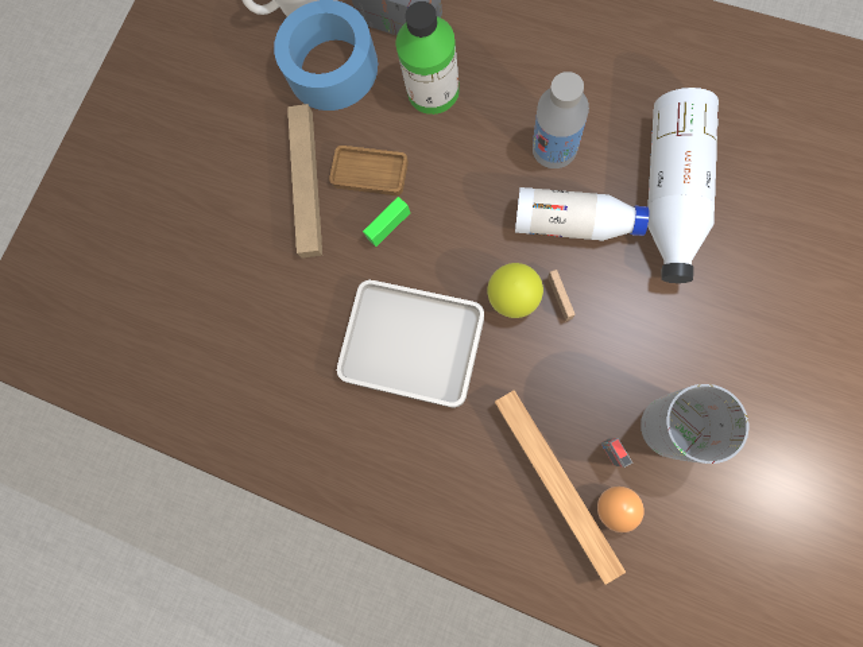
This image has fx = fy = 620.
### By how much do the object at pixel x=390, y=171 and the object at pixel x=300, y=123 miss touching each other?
1.7 cm

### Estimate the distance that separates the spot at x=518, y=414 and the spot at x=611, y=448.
9.4 cm

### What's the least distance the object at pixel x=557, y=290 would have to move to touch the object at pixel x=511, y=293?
1.3 cm

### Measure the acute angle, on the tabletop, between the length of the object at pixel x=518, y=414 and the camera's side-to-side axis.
60 degrees

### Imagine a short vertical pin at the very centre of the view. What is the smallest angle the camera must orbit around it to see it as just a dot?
12 degrees

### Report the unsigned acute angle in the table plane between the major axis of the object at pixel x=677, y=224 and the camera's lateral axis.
83 degrees

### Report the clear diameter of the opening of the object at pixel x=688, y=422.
6.3 cm

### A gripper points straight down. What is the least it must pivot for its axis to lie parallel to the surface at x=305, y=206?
90 degrees

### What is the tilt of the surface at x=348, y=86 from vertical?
1 degree

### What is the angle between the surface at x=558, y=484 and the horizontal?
0 degrees

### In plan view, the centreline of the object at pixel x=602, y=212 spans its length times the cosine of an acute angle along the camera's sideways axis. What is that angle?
8 degrees

